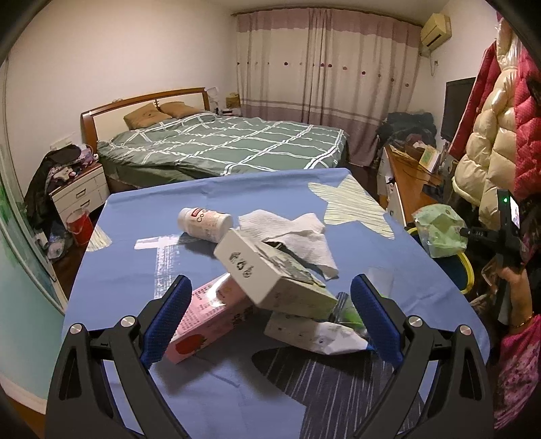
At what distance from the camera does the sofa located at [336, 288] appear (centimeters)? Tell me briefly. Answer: I don't see a sofa.
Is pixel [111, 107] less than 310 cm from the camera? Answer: Yep
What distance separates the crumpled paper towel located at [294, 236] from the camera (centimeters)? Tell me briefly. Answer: 29.1 cm.
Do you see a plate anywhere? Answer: Nope
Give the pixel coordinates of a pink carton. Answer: [206, 317]
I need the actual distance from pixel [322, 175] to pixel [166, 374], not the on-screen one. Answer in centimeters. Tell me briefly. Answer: That's roughly 50.2 cm.
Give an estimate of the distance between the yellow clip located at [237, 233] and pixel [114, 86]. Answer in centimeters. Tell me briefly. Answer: I don't see a yellow clip.
